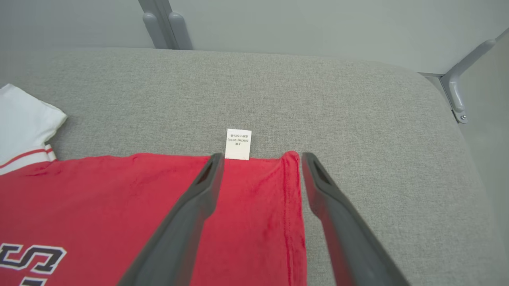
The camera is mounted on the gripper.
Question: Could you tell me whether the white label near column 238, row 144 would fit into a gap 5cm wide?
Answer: yes

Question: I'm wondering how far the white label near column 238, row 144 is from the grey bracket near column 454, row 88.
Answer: 35in

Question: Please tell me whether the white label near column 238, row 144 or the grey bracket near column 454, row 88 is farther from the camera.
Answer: the grey bracket

